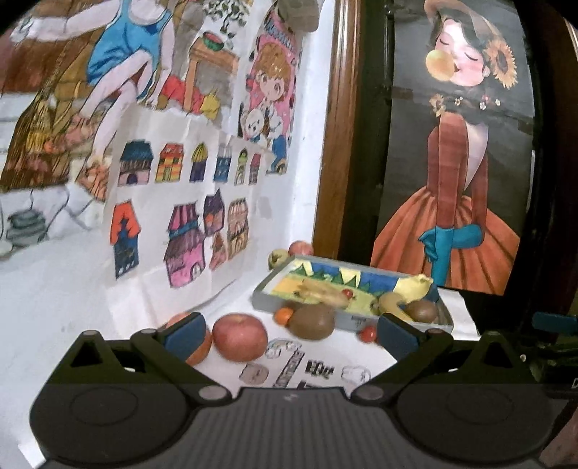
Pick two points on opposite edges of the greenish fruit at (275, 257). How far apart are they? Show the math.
Actual span ≈ 5.4 cm
Edges: (268, 263), (286, 250)
Span in the image = √((286 − 268)² + (263 − 250)²) = 22 px
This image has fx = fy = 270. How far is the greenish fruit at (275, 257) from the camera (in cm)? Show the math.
Distance from the camera = focal length × actual span ÷ span in the image = 270 × 5.4 ÷ 22 = 66.3 cm
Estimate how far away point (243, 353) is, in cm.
30.1
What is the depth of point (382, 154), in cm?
82.6
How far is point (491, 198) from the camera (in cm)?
74.1
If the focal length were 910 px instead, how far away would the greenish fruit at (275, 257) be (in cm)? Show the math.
Distance from the camera = focal length × actual span ÷ span in the image = 910 × 5.4 ÷ 22 = 223.4 cm
